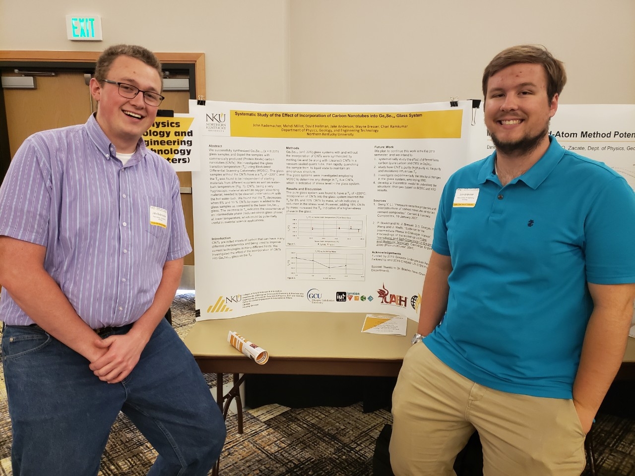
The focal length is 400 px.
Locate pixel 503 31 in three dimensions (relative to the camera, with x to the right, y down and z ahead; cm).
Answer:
(145, -160, 312)

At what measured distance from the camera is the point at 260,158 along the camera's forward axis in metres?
1.75

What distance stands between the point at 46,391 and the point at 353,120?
1.44 meters

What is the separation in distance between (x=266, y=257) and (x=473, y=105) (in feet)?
3.51

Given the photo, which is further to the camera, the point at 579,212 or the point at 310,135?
the point at 310,135

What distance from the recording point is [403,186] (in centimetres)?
173

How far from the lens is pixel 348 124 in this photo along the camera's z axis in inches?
68.3

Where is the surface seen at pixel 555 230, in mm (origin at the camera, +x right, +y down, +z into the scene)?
(645, -19, 1088)

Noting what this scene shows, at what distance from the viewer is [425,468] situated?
1.28m

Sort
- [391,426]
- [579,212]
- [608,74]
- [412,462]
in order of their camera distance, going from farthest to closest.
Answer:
[608,74] > [391,426] > [412,462] > [579,212]

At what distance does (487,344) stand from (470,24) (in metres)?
2.86

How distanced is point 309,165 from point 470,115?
689 mm

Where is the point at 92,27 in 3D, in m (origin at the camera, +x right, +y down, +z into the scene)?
(-1.73, -1.62, 3.09)

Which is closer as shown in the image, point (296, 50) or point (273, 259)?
point (273, 259)

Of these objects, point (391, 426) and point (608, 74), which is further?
point (608, 74)

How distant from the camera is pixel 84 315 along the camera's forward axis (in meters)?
1.18

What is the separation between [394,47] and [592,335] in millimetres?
2797

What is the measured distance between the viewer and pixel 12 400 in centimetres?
110

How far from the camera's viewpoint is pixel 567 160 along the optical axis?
3.73 feet

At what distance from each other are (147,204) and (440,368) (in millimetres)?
1083

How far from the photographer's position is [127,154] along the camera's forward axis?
52.5 inches

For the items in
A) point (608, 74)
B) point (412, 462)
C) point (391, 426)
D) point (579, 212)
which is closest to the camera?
point (579, 212)

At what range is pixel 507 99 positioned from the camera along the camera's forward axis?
45.2 inches
